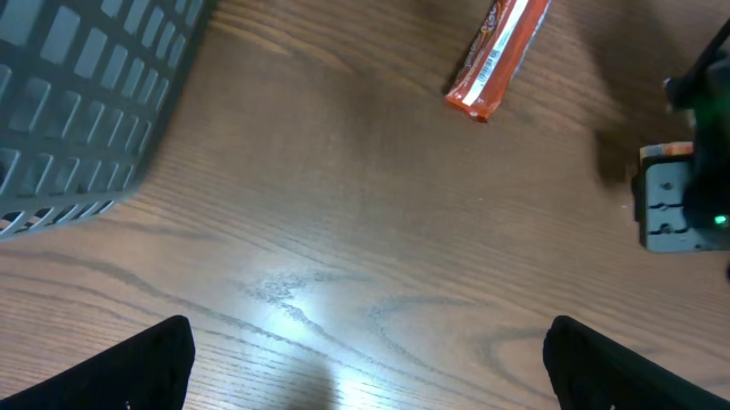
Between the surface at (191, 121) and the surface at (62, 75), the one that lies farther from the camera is the surface at (191, 121).
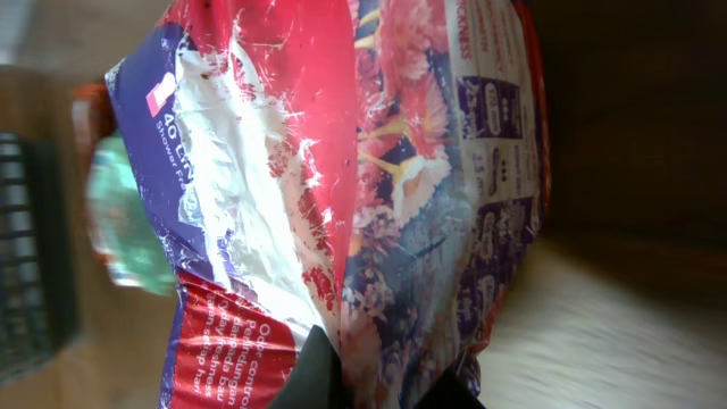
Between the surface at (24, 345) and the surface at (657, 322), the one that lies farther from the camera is the surface at (24, 345).
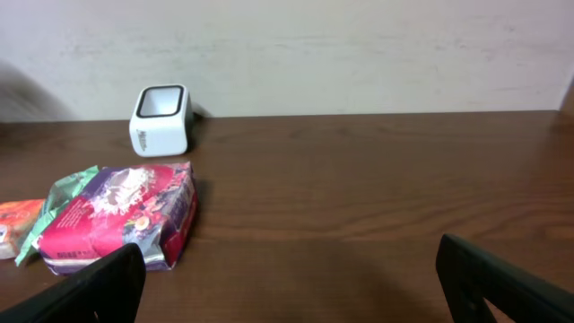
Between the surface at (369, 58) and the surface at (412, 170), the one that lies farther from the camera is the surface at (369, 58).
